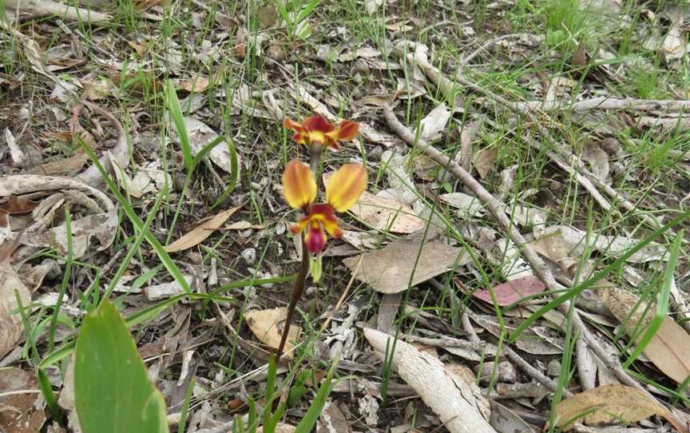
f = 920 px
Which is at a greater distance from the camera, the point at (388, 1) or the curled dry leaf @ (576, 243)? point at (388, 1)
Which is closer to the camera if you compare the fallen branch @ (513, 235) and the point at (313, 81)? fallen branch @ (513, 235)
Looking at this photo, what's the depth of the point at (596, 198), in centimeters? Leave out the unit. 63.9
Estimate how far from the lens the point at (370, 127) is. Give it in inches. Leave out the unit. 26.6
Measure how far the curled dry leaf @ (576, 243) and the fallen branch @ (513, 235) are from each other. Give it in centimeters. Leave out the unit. 5.0
